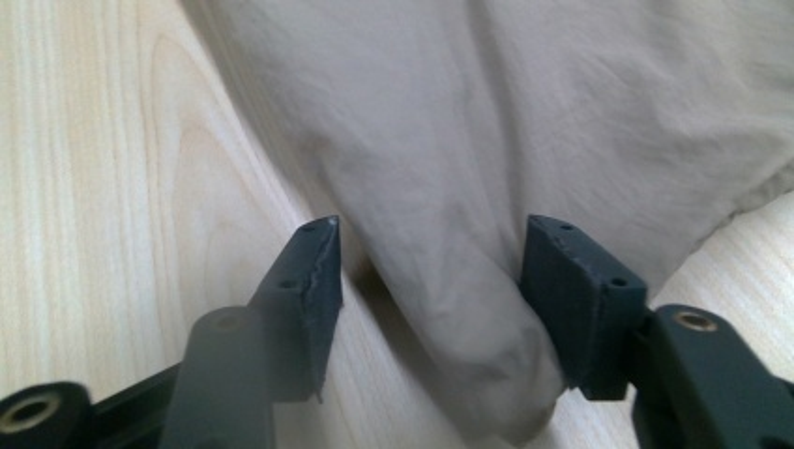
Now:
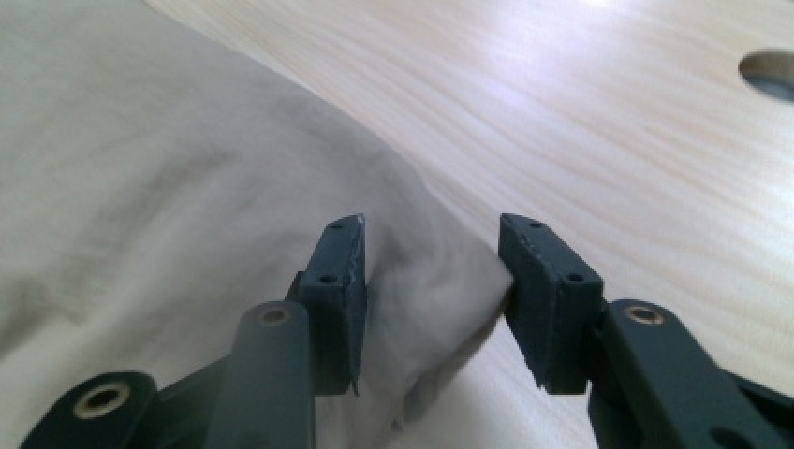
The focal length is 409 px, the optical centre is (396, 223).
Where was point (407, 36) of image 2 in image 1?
out of view
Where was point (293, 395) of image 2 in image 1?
on the gripper
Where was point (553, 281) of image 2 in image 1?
on the gripper
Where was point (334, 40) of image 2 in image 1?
out of view
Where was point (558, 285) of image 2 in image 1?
on the gripper
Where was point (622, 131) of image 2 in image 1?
out of view
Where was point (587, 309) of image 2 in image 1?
on the gripper
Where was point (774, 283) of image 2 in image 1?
out of view
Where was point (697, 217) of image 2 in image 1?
out of view
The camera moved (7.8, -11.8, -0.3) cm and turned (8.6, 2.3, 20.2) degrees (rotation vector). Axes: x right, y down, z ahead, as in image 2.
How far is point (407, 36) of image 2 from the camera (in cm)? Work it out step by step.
Match in image 1: out of view, so can't triangulate
Depth by eye ~ 29.1 cm
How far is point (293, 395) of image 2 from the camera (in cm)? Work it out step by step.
Match in image 1: it moves with the camera, so can't triangulate
Depth by eye ~ 5.2 cm
